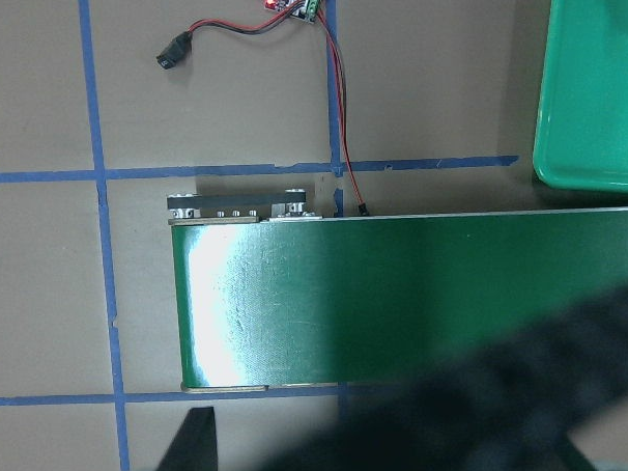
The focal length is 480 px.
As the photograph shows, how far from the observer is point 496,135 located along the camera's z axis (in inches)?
19.10

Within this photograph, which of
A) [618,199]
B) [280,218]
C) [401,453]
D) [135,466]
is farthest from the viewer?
[135,466]

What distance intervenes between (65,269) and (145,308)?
3.58 inches

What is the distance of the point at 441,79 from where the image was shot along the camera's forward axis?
479mm

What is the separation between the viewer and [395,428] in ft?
0.55

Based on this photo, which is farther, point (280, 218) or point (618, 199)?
point (618, 199)

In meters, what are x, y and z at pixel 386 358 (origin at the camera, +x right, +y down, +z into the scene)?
(0.066, 0.113, 0.441)

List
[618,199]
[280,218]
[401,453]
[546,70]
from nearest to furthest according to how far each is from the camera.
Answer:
[401,453]
[280,218]
[546,70]
[618,199]

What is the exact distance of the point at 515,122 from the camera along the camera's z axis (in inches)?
19.05

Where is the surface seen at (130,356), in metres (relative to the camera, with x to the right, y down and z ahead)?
(-0.196, 0.129, 0.512)

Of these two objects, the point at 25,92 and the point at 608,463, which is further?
the point at 608,463

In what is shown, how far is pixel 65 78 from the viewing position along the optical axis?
479mm

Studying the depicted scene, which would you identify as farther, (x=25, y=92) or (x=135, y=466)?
(x=135, y=466)

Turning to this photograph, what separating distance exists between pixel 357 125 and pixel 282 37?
111 mm

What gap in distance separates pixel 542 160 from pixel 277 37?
0.934ft

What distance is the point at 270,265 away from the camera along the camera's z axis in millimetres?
430

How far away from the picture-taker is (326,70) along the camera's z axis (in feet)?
1.57

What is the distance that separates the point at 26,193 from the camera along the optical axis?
49.3 cm

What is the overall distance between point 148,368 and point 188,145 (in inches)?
9.42

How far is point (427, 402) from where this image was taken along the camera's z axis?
18.2 cm

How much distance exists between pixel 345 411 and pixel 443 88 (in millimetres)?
352

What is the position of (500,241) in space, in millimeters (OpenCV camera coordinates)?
(167, 5, 428)

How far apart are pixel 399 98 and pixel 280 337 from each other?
0.26m
